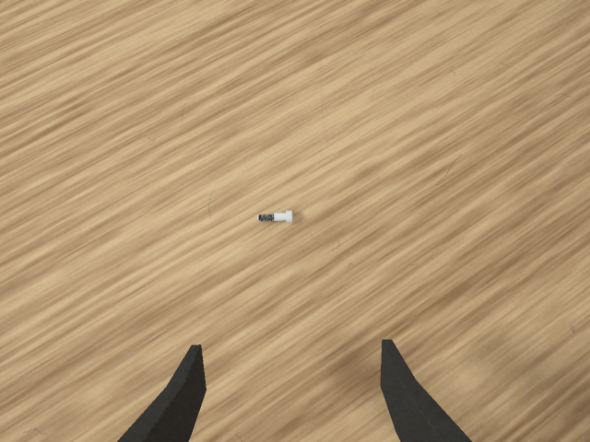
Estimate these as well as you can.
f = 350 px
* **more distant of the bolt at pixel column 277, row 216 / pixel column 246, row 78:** pixel column 246, row 78
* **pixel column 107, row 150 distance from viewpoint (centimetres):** 23.0
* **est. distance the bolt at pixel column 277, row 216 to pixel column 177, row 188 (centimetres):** 6.8
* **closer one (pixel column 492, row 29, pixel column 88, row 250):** pixel column 88, row 250
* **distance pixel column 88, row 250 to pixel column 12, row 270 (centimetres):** 4.5
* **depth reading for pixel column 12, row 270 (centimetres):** 21.0
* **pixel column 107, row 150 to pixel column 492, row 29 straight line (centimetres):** 29.0
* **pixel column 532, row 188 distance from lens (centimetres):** 22.6
